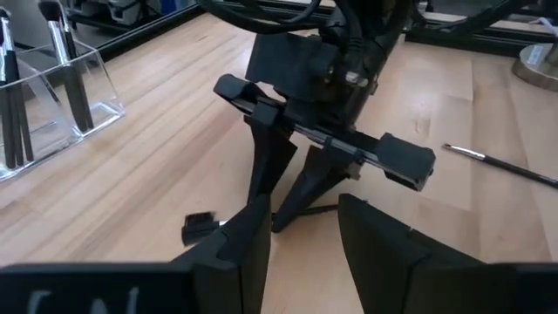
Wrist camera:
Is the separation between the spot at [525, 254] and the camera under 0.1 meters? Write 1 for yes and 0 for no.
0

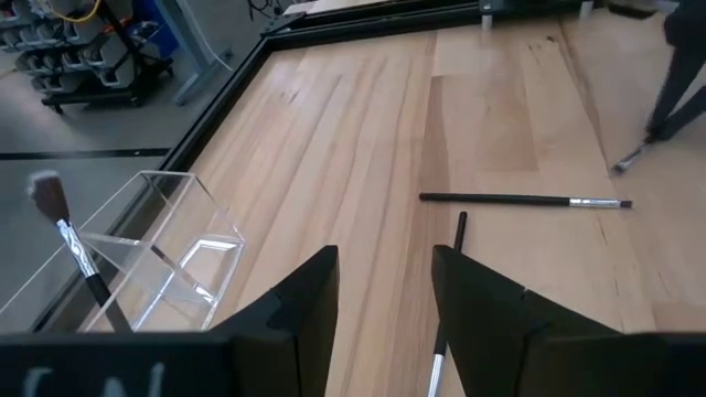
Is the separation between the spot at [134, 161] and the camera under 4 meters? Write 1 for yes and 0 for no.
1

